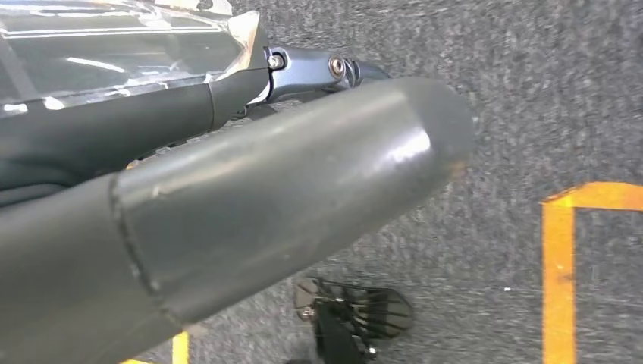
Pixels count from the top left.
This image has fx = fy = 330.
range pixel (391, 58) to pixel (500, 186) (centimeters) = 16.7
viewer distance to pixel (551, 315) (centimeters) = 30.6
pixel (511, 64) depth from viewpoint (centimeters) = 30.6
measured distance pixel (551, 315) to pixel (578, 317) (centimeters) = 2.1
pixel (585, 25) distance from viewpoint (centimeters) = 29.0
pixel (500, 186) distance from viewpoint (centimeters) = 31.4
